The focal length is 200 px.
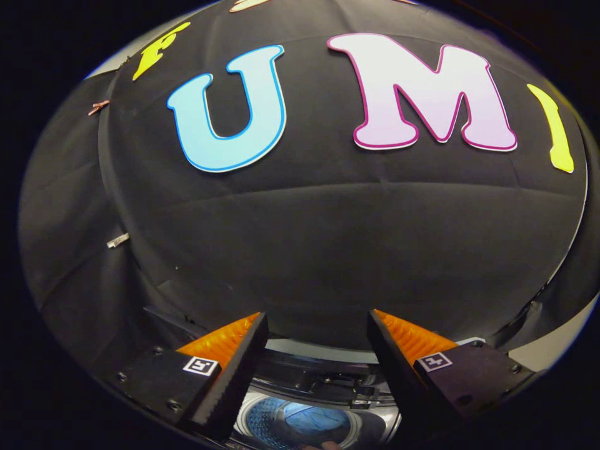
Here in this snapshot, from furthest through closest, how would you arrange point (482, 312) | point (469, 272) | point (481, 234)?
point (482, 312), point (469, 272), point (481, 234)

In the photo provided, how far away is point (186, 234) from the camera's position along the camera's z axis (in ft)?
1.800

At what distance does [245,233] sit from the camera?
0.484 meters

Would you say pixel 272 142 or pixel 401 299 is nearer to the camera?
pixel 272 142

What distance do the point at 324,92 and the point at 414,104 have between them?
6.30 inches

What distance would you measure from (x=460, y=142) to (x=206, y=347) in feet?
1.496

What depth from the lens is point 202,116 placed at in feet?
1.183

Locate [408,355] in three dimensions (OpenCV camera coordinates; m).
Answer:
(0.053, 0.076, 0.072)

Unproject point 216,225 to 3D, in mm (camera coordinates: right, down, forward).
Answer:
(-216, 1, 500)

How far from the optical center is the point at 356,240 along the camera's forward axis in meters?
0.413

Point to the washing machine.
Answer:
[312,381]

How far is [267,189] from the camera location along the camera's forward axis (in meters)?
0.414

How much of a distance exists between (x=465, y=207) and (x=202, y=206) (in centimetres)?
60.0

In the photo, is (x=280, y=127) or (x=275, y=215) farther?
(x=275, y=215)

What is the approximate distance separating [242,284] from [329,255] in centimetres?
30.7

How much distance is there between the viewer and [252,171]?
0.403 m

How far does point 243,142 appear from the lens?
1.232 feet

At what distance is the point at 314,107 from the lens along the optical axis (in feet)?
1.016
